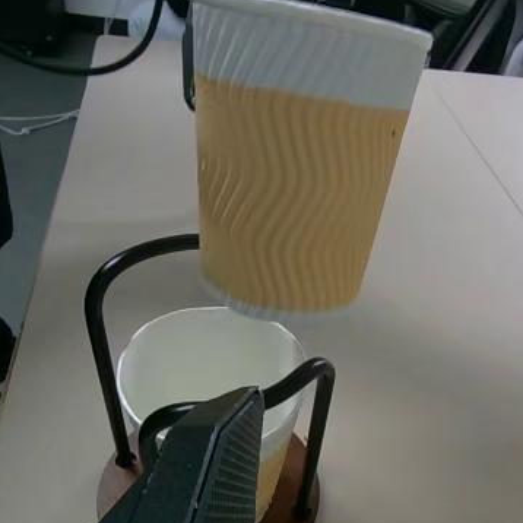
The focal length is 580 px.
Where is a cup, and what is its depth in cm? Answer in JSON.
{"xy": [306, 85], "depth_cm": 15.3}
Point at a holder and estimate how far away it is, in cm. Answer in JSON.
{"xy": [317, 370], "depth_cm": 19.7}
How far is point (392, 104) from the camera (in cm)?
16.6
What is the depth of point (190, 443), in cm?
7.6
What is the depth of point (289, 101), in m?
0.15
